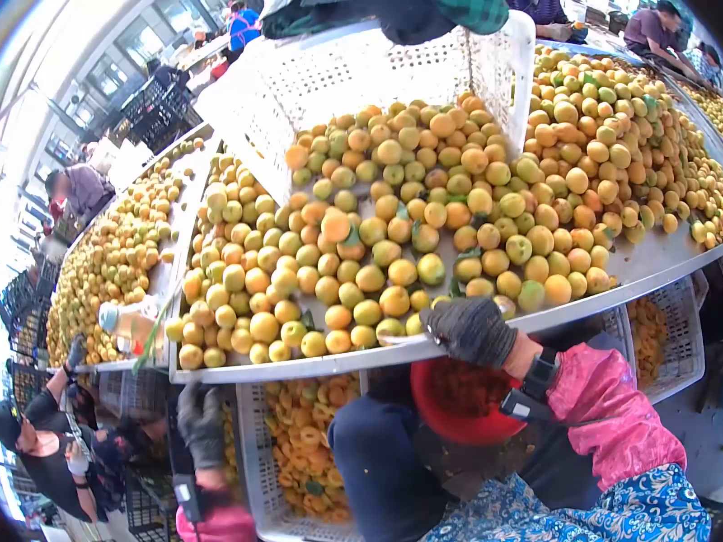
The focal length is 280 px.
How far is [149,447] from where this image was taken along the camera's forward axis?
2.322ft

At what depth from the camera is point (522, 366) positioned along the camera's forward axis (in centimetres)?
29.2

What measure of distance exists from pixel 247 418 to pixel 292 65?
0.88 meters

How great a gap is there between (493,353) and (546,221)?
10.39 inches

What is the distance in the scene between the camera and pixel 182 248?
0.63 m

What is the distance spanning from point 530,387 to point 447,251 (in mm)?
277

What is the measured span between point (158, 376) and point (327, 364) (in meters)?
1.21

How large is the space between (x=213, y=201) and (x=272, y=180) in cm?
16.1

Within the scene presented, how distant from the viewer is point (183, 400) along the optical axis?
0.34 metres

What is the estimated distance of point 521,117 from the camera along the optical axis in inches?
15.51

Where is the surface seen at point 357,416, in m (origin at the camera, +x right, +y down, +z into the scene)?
(-0.006, 0.200, 0.347)

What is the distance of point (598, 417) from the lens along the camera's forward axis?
8.03 inches

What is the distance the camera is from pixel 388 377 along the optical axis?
0.55 meters

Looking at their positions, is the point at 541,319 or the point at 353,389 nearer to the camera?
the point at 541,319

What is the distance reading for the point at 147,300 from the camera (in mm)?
636

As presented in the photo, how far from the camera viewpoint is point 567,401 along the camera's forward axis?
22.9 centimetres

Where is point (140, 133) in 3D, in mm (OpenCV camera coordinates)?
(-1906, -1226, 1611)

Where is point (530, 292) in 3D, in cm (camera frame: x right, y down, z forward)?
(25.6, 2.9, 36.5)

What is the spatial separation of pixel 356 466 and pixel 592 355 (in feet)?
1.12
